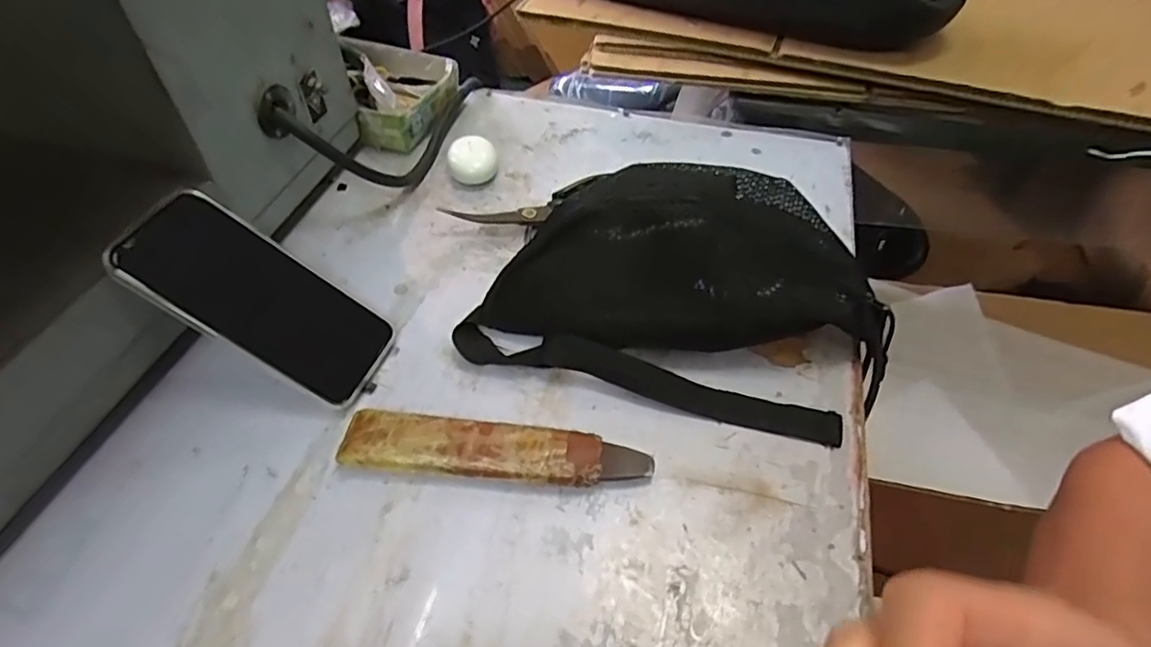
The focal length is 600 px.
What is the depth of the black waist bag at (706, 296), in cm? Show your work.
Endpoints: (457, 215), (892, 316)
Physical size ~ 31.0 cm
Apparent size = sqrt((892 - 457)**2 + (316 - 215)**2) = 447 px
Distance from the camera = focal length * physical size / apparent size = 600 * 31.0 / 447 = 41.6 cm
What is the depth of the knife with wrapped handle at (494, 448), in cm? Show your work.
Endpoints: (343, 436), (654, 468)
Physical size ~ 19.4 cm
Apparent size = sqrt((654 - 343)**2 + (468 - 436)**2) = 313 px
Distance from the camera = focal length * physical size / apparent size = 600 * 19.4 / 313 = 37.2 cm
